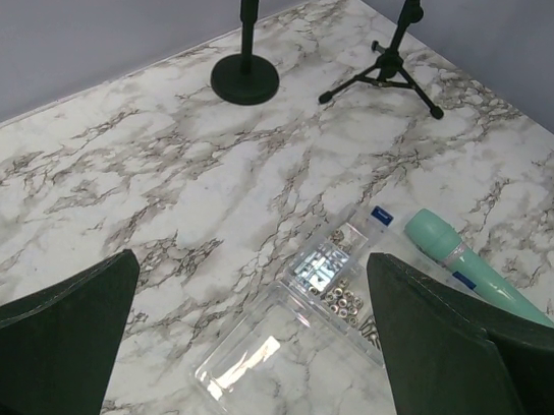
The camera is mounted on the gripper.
Looking through the camera, point (404,195) is about 55.8 cm away.
The depth gap between point (109,261) and the farther point (133,215) is 36.5 cm.
From the look of it, point (215,119) is 59.7 cm from the camera.
The depth of point (124,293) is 13.7 cm.
distance from point (235,54) to point (124,293) is roughly 59.3 cm
The range from the camera to point (102,192) is 50.7 cm.
The range from the camera to point (235,54) is 65.8 cm.
